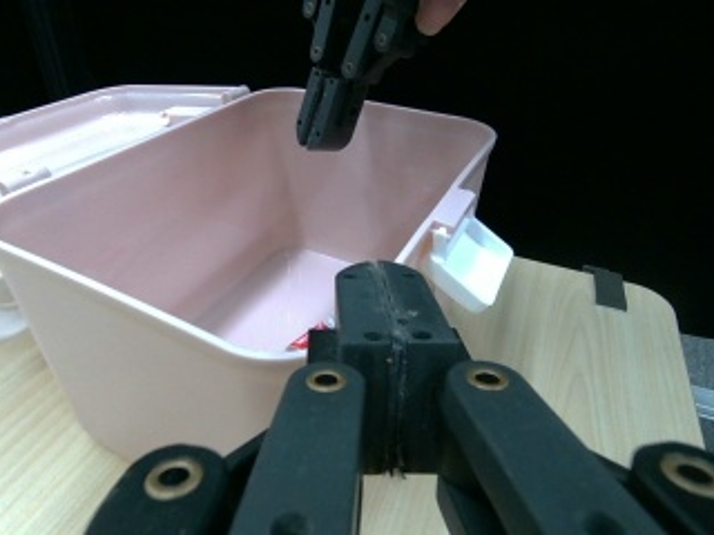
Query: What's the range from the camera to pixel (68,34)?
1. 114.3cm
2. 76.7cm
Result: 1
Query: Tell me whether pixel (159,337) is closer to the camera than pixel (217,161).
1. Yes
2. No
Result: 1
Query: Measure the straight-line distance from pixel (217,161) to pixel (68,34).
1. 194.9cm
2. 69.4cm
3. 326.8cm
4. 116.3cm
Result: 4
